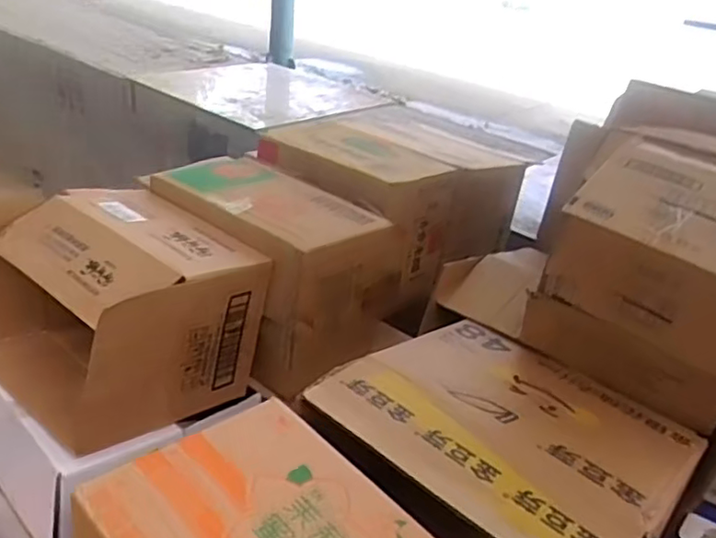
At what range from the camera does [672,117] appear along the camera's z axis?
3.686 ft

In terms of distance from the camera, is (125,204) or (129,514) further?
(125,204)

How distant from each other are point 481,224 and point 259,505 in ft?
3.181

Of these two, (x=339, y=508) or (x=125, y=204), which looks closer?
(x=339, y=508)

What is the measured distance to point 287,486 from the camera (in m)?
0.565

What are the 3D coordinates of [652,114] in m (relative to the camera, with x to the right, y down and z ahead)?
(0.535, -0.281, 1.163)

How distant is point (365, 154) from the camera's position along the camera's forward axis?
3.959 feet

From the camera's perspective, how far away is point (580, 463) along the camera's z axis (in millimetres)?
657

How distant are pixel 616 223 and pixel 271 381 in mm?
554

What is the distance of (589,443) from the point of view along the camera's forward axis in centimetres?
68.1

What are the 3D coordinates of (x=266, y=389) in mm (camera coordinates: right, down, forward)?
(-145, 190, 1011)

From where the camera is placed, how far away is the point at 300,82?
9.411ft

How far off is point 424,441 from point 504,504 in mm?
100

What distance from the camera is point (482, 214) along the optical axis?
1384mm

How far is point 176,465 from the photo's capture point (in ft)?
1.818

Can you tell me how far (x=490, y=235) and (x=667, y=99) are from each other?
1.524 ft

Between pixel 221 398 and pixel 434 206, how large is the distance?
565 millimetres

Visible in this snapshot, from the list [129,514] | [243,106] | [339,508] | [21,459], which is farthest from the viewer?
[243,106]

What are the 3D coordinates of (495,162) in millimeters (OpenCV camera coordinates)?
(309, -238, 1433)

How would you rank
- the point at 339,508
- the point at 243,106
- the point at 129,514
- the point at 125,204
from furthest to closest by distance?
the point at 243,106 > the point at 125,204 > the point at 339,508 > the point at 129,514

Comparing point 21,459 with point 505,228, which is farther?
point 505,228

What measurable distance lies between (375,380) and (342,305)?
0.289m

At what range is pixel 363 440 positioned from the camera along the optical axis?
0.641 metres
